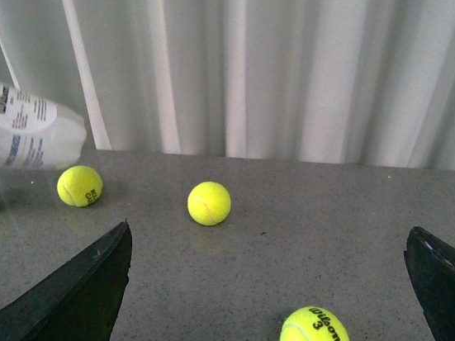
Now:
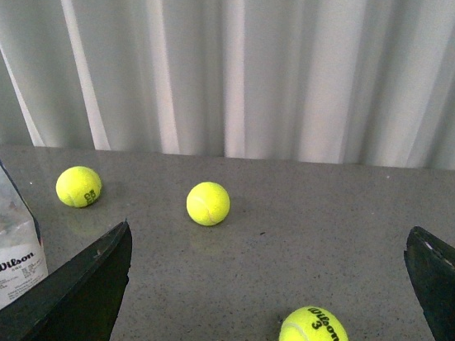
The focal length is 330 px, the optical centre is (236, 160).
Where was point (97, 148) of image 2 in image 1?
[97, 147]
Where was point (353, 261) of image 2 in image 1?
[354, 261]
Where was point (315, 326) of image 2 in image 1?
[316, 326]
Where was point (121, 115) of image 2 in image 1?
[122, 114]
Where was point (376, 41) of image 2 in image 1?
[377, 41]
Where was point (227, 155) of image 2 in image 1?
[228, 155]
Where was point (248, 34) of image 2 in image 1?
[250, 33]
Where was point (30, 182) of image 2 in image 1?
[32, 182]
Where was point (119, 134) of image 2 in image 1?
[120, 133]
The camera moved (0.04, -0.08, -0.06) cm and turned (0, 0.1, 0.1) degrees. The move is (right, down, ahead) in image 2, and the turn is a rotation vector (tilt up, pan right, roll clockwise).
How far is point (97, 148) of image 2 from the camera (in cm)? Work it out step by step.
Match in image 1: (97, 147)
Lens distortion: small
Corrected for the turn = (97, 147) rotated by (0, -0.1, -0.1) degrees = (96, 147)
Parallax in x = 96 - 97 = -1 px, too small to triangulate
Depth by eye: about 73.7 cm
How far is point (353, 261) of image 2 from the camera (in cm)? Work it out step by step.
Match in image 1: (354, 261)
Lens distortion: small
Corrected for the turn = (354, 261) rotated by (0, -0.1, -0.1) degrees = (354, 261)
Parallax in x = 354 - 353 = 1 px, too small to triangulate
Depth by eye: about 46.3 cm
